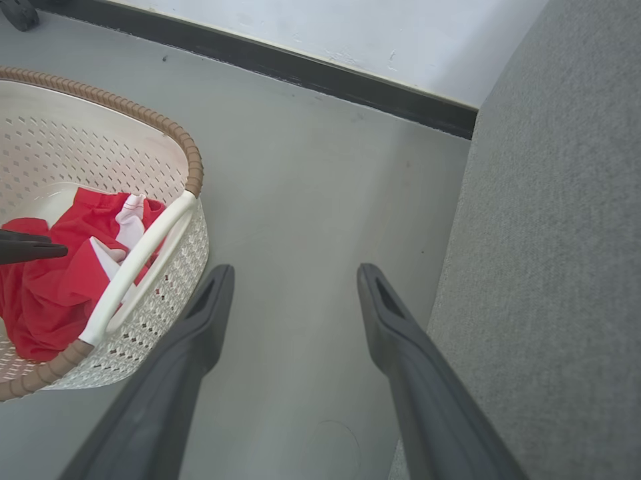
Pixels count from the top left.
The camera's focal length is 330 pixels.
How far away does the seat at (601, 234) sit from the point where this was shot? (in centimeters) The distance between the lens and the seat at (601, 234) is 10.4 centimeters.
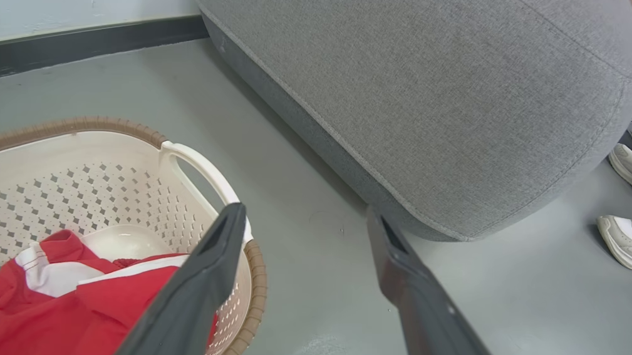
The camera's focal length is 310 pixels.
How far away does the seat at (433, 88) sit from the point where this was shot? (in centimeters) The distance between the lens and the seat at (433, 88) is 29.7 centimeters.
